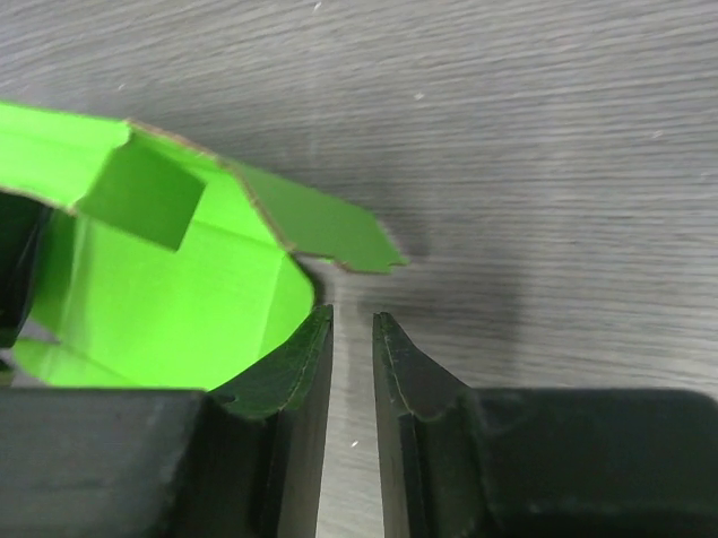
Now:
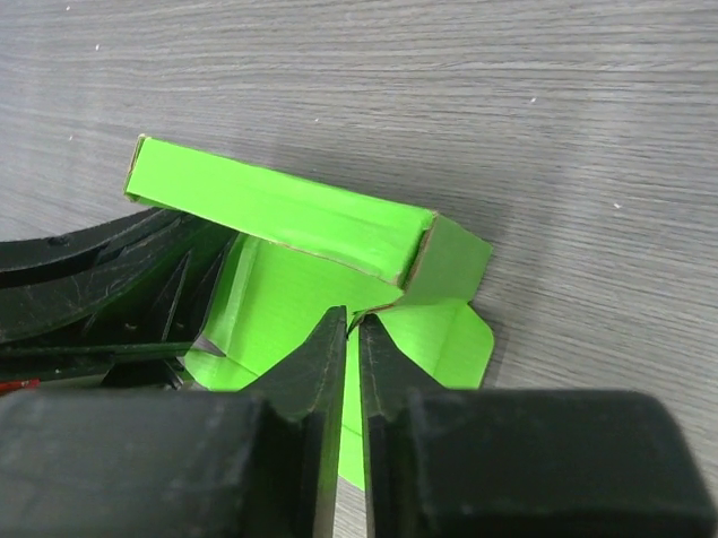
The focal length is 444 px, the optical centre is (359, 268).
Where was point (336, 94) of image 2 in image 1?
[133, 52]
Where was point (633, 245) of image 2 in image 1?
[445, 136]
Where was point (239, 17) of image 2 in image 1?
out of view
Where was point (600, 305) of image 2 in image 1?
[428, 211]
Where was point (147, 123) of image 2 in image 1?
out of view
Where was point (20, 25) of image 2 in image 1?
out of view
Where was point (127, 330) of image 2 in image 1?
moved
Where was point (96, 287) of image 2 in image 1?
moved
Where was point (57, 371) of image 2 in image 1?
out of view
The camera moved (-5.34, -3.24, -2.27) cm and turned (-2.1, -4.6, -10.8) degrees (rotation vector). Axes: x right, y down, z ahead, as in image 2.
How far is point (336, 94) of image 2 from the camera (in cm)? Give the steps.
Same point in image 1: (133, 52)
Lens distortion: small
Without the rotation = (133, 52) rotated by (2.1, 4.6, 10.8) degrees = (217, 4)
Disparity in x = 217 - 336 = -119 px
Pixels from centre = 217 - 359 = -142 px
Depth = (focal length * move right - pixels from centre * move ahead) / disparity = (444 * (-5.34) - (-142) * (-2.27)) / (-119) = (-2370.96 - 322.34) / (-119) = -2693.3 / (-119) = 22.6 cm
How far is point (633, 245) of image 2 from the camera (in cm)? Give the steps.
Same point in image 1: (445, 136)
Lens distortion: small
Without the rotation = (445, 136) rotated by (2.1, 4.6, 10.8) degrees = (509, 138)
Disparity in x = 509 - 633 = -124 px
Pixels from centre = 509 - 359 = 150 px
Depth = (focal length * move right - pixels from centre * move ahead) / disparity = (444 * (-5.34) - 150 * (-2.27)) / (-124) = (-2370.96 - (-340.5)) / (-124) = -2030.46 / (-124) = 16.4 cm
